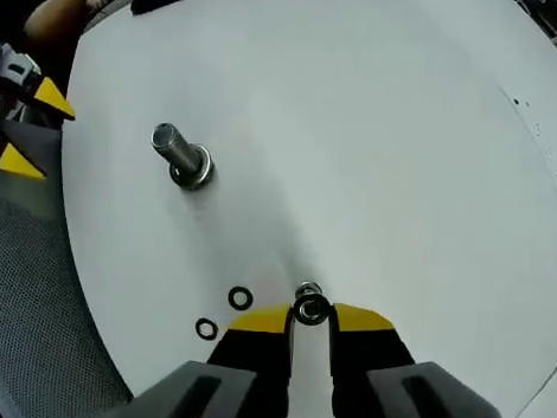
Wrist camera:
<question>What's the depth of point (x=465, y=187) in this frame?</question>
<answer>7.5 inches</answer>
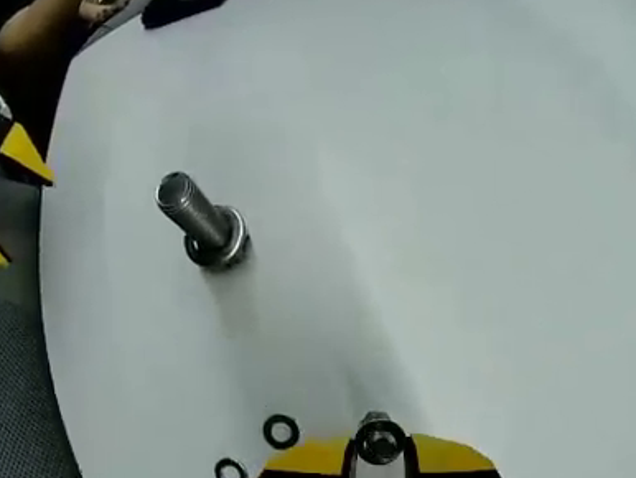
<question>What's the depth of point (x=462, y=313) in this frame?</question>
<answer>6.7 inches</answer>
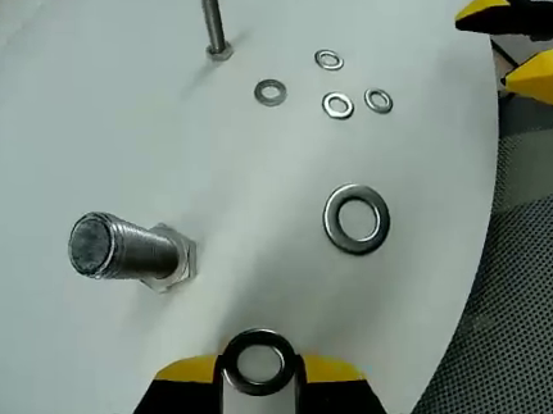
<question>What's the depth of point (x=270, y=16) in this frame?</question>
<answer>6.8 inches</answer>
